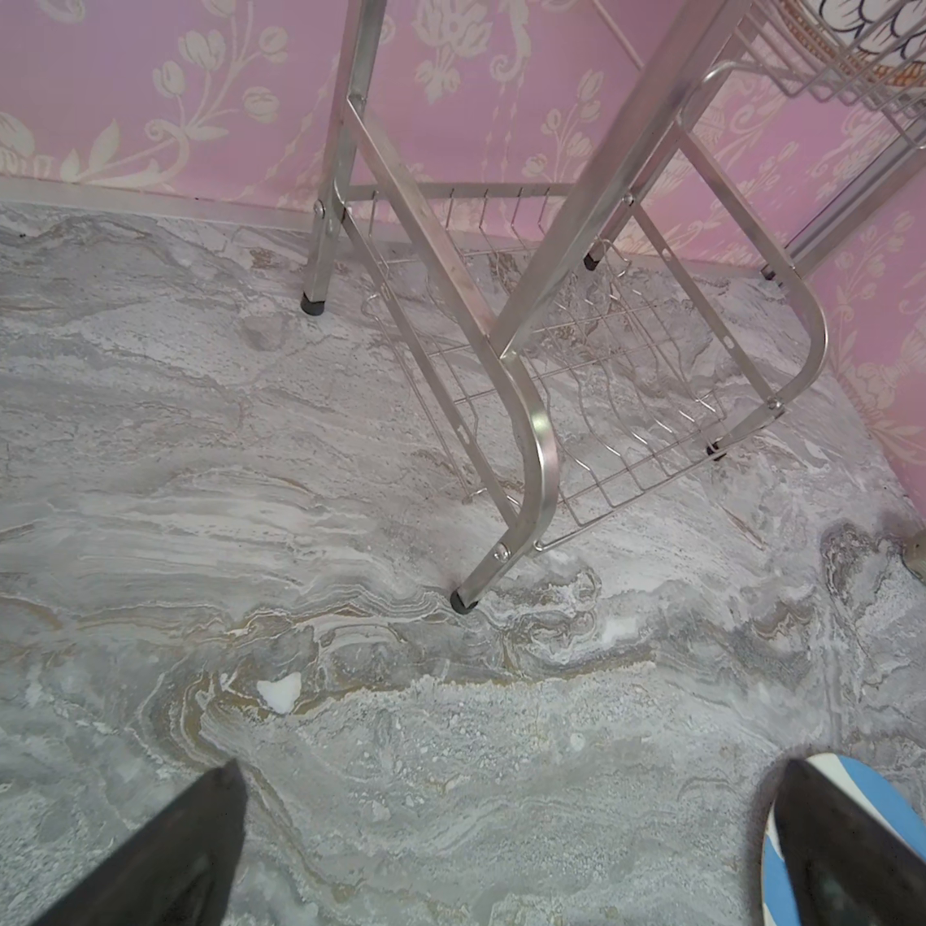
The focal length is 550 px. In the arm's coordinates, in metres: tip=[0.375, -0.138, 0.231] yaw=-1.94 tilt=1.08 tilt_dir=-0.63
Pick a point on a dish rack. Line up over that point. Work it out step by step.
Dish rack: pixel (556, 347)
Where the gripper would land: (305, 830)
Gap right in the picture ≈ 0.158 m
Gap up in the picture ≈ 0.355 m
Picture right, in the arm's axes = (cos(yaw), sin(yaw)) = (cos(-1.94), sin(-1.94)) = (-0.361, -0.933)
Picture up, in the arm's axes = (-sin(yaw), cos(yaw)) = (0.933, -0.361)
Move = gap right · picture right + gap up · picture up = 0.158 · (-0.361, -0.933) + 0.355 · (0.933, -0.361) = (0.274, -0.276) m
Goal = tip + move = (0.375, -0.138) + (0.274, -0.276) = (0.649, -0.414) m
Length of the move = √(0.274² + (-0.276)²) = 0.389 m
Lined up already (within 0.02 m)? 0.389 ≥ 0.02, so no
